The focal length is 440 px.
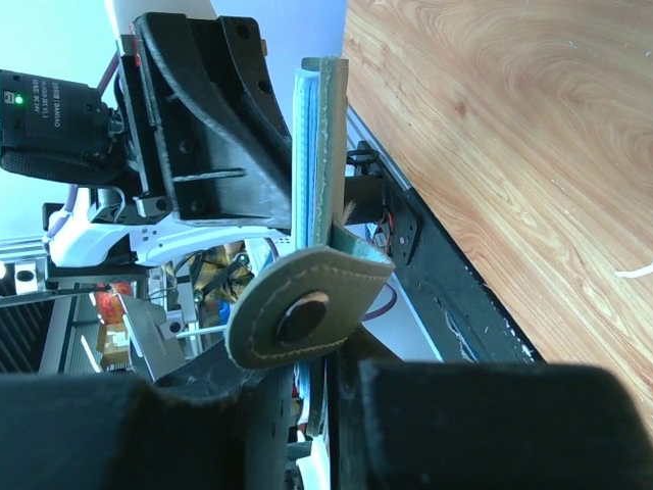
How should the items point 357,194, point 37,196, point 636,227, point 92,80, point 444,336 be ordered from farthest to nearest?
point 37,196 → point 92,80 → point 357,194 → point 444,336 → point 636,227

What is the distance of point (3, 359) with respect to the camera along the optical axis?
3.64 meters

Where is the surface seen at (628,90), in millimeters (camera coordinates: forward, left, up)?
(239, -167, 86)

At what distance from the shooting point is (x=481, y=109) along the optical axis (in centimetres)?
36.6

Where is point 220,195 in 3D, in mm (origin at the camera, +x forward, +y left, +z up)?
(216, 52, 24)

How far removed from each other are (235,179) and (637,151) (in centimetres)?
21.8

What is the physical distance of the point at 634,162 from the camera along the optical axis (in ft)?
0.79

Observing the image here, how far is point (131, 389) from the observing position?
34 mm

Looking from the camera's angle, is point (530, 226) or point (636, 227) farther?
point (530, 226)

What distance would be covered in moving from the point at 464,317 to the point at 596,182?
0.20m

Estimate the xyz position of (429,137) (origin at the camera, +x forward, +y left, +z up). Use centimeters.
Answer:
(45.4, -10.7, 11.2)

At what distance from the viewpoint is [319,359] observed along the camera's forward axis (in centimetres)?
9.3

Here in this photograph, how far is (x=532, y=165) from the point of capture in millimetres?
317

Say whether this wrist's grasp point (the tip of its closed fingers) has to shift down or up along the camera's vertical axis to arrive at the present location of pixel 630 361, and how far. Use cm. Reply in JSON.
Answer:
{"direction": "down", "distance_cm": 5.3}

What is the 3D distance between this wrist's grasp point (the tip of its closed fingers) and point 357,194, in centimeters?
41.1

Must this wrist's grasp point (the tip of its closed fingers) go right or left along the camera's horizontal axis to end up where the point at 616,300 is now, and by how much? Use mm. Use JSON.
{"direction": "right", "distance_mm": 181}

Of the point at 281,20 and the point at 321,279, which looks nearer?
the point at 321,279

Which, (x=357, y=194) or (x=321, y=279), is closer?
(x=321, y=279)

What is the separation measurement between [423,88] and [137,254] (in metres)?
0.40

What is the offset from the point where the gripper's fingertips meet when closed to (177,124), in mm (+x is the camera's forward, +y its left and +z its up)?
(66, 68, 77)

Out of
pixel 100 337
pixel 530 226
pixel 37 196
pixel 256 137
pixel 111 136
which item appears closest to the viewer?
pixel 256 137

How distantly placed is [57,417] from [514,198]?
35.4cm

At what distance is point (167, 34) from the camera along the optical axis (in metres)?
0.20

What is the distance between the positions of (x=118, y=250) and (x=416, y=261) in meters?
0.37

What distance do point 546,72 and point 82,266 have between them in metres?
0.52

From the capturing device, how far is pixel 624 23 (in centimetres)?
23.6

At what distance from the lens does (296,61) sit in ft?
2.39
